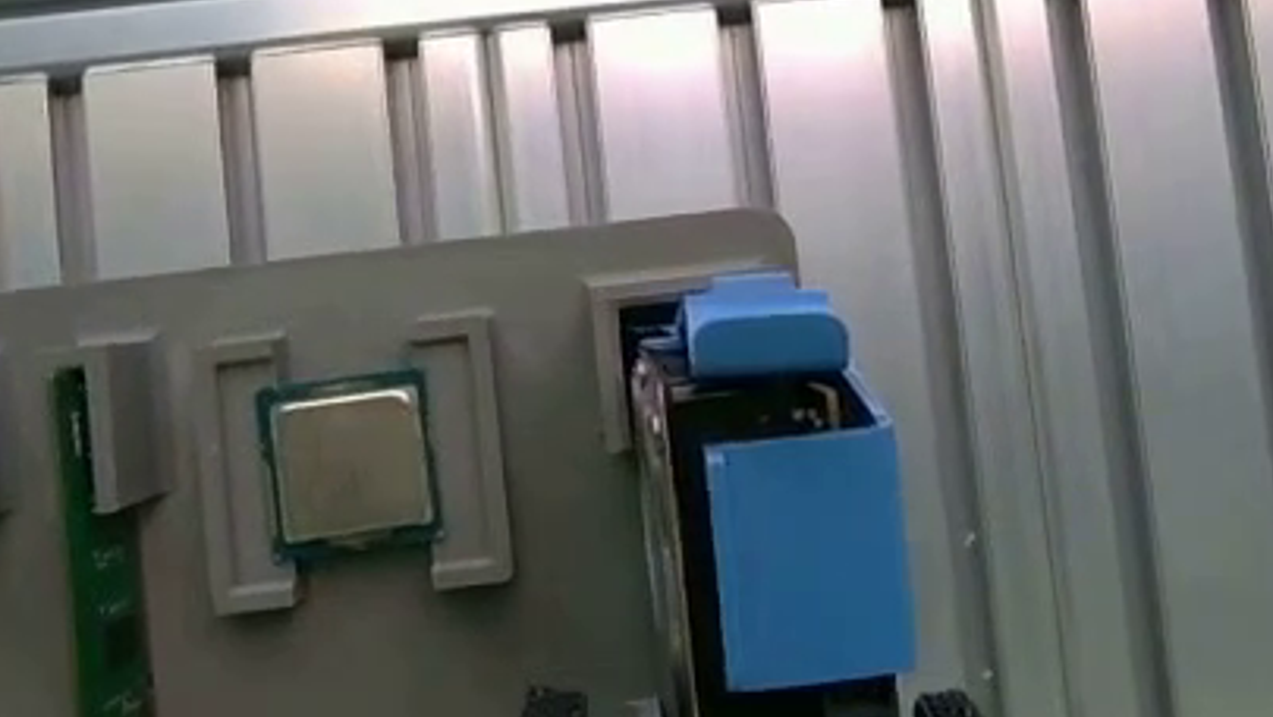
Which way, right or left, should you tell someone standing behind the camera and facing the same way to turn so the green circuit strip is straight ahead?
Left.
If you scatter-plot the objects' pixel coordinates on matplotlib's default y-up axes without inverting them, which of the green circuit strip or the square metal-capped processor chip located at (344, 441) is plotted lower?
The square metal-capped processor chip.
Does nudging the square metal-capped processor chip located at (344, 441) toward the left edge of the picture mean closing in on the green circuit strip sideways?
Yes.
